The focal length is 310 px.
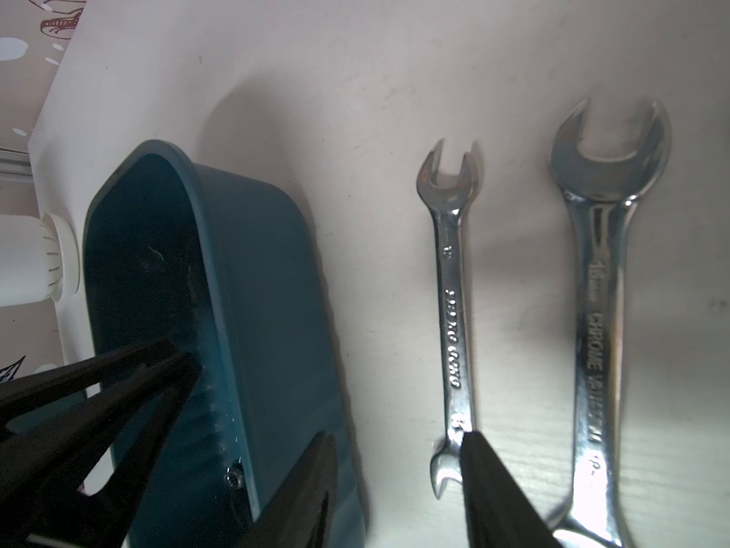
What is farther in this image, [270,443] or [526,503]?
[270,443]

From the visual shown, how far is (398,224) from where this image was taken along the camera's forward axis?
14.5 centimetres

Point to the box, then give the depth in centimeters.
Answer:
(259,285), 13.9 centimeters

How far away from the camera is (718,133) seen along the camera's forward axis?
0.08m

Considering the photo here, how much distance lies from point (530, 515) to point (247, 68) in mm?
248

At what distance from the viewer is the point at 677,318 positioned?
0.286 ft

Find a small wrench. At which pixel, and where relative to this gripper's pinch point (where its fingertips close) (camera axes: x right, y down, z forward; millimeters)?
(454, 303), offset (29, -38, 33)

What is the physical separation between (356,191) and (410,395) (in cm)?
9.8

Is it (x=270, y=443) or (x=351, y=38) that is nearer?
(x=270, y=443)

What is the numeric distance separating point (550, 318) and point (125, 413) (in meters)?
0.17

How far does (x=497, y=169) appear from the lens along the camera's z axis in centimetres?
11.7

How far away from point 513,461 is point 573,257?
3.18 inches

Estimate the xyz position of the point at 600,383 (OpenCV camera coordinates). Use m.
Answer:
(0.082, 0.036, 0.099)

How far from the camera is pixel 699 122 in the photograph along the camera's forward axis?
0.266 feet

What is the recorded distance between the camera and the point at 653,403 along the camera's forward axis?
9.3 cm

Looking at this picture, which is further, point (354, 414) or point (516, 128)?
point (354, 414)

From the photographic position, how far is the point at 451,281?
129mm

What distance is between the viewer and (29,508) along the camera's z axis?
0.11m

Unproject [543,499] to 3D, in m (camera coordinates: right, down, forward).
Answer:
(0.071, 0.083, 0.116)
